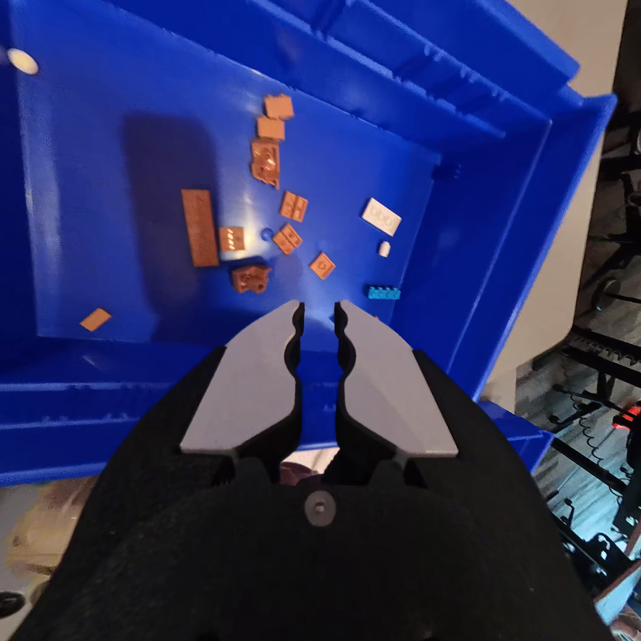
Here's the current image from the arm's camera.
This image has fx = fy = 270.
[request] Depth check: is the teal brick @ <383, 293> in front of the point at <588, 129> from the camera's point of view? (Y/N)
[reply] N
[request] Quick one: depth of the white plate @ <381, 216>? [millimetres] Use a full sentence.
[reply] The camera is separated from the white plate @ <381, 216> by 219 mm.
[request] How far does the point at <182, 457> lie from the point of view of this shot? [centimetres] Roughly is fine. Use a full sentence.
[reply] The z-distance from the camera to the point at <182, 457> is 6 cm.
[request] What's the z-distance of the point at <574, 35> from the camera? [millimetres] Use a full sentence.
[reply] The point at <574, 35> is at a depth of 227 mm.
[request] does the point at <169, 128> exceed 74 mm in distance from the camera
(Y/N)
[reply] Y
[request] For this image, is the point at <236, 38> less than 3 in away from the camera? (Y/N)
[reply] N
